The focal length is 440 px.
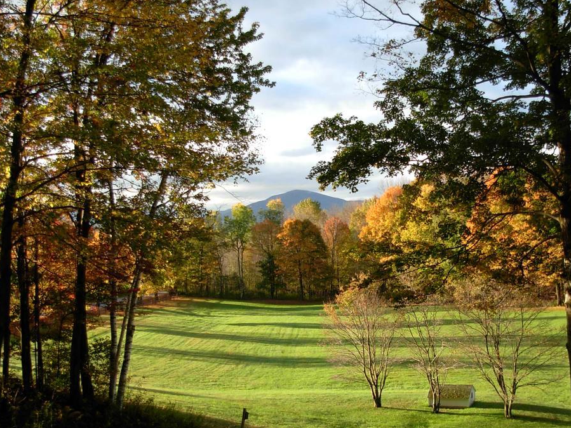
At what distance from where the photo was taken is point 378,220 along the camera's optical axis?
171 feet

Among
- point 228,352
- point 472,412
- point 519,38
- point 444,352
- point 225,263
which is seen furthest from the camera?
point 225,263

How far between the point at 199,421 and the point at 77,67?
10.1m

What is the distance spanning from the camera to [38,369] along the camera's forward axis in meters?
12.3

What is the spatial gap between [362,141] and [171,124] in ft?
14.2

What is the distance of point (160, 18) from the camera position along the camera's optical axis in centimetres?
825

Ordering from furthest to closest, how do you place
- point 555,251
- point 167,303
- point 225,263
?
point 225,263
point 167,303
point 555,251

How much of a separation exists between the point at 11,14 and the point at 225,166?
537cm

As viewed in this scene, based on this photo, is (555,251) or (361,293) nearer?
(555,251)

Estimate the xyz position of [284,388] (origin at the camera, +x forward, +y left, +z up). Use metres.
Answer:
(24.18, 0.06, -9.73)

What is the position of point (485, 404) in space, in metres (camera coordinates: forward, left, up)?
(19.53, -9.23, -8.78)

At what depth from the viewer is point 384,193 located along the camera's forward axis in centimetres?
5803

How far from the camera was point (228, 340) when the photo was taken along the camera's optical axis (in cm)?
3718

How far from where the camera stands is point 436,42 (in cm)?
773

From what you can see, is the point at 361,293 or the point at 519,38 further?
the point at 361,293

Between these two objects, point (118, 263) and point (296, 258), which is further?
point (296, 258)

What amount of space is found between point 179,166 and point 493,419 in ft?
51.5

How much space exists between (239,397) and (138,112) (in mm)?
16725

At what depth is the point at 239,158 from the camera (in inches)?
477

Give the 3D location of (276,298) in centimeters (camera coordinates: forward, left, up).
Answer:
(6322, 122, -1223)

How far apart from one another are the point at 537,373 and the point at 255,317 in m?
29.8

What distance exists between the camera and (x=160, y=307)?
52605 millimetres

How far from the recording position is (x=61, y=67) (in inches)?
282
